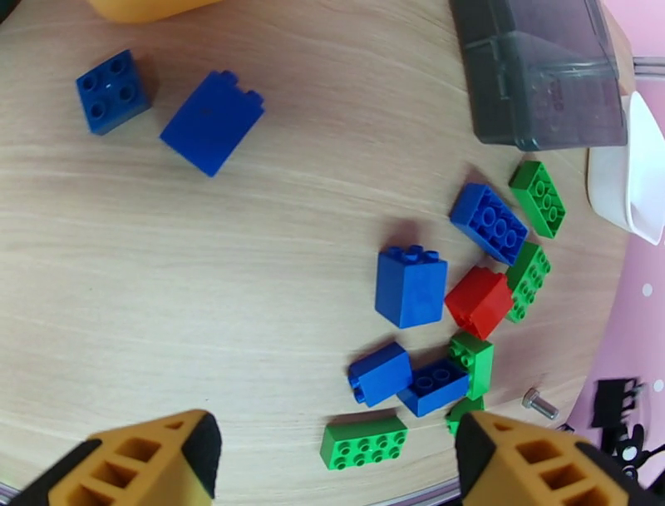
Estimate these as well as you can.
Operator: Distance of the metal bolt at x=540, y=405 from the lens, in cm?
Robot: From the viewpoint of this photo, the metal bolt at x=540, y=405 is 32.6 cm away.
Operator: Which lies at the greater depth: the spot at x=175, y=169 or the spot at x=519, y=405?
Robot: Looking at the spot at x=175, y=169 and the spot at x=519, y=405, the one further back is the spot at x=519, y=405.
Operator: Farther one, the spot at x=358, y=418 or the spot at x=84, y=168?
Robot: Comparing how far the spot at x=358, y=418 and the spot at x=84, y=168 are from the camera, the farther is the spot at x=358, y=418.
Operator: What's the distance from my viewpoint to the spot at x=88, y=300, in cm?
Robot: From the viewpoint of this photo, the spot at x=88, y=300 is 15.5 cm away.
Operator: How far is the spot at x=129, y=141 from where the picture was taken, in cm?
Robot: The camera sees the spot at x=129, y=141 at a depth of 14.7 cm.
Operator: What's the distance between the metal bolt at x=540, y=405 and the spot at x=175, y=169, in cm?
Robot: Measured point to point, the metal bolt at x=540, y=405 and the spot at x=175, y=169 are 42.2 cm apart.
